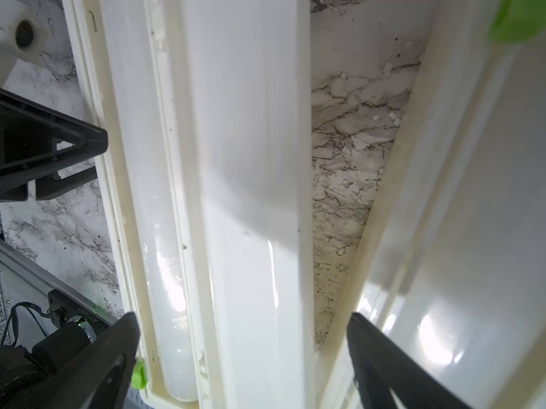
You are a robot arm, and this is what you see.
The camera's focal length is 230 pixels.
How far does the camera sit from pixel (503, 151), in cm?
15.8 cm.
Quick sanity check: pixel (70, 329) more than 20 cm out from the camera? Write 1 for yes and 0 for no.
1
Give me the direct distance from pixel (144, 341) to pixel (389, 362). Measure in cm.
20.9 cm.
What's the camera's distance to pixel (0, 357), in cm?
25.2 cm.
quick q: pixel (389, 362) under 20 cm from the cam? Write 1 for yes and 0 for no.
1
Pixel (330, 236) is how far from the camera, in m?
0.200 m.
